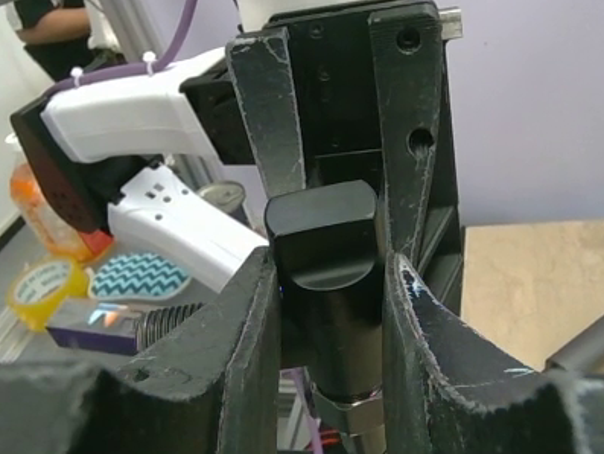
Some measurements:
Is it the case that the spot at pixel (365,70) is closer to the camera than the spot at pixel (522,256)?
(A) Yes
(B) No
A
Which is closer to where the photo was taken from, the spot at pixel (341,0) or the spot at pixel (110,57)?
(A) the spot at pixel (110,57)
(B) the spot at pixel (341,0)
B
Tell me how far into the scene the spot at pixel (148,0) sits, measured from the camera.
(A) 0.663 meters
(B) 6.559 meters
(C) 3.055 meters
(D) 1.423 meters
A
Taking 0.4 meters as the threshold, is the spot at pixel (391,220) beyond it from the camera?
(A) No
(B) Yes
A
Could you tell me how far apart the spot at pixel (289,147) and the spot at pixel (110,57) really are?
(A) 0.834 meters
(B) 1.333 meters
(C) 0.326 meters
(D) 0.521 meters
B
